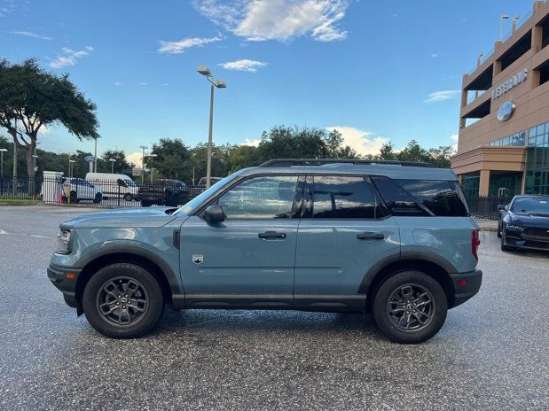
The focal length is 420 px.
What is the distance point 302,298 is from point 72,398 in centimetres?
217

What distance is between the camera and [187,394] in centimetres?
319

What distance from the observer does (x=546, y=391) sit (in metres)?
3.38

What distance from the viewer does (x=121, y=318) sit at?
13.9 feet

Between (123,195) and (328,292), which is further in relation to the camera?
(123,195)

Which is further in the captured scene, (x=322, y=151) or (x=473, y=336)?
(x=322, y=151)

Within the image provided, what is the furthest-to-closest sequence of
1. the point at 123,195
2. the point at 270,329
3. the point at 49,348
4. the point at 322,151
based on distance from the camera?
the point at 322,151 → the point at 123,195 → the point at 270,329 → the point at 49,348

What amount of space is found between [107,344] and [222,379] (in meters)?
1.42

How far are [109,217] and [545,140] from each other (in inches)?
1309

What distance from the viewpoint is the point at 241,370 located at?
3.63m

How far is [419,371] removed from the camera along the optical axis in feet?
12.2

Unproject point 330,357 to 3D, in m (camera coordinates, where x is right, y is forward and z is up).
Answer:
(0.53, 3.97, -1.45)

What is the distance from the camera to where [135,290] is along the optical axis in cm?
423

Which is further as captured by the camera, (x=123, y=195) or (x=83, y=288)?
(x=123, y=195)

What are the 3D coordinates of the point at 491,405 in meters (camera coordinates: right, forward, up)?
(1.63, 3.14, -1.50)

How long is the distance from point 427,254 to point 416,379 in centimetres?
125

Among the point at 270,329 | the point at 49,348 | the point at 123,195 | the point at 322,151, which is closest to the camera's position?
the point at 49,348

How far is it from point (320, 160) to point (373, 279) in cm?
143

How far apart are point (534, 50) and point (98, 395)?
3884 cm

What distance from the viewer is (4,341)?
4.12 m

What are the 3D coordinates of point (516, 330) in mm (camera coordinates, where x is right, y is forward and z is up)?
(2793, 4820, -1448)

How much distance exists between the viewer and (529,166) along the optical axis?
32.0 meters

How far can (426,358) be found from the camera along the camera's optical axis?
4.01 meters
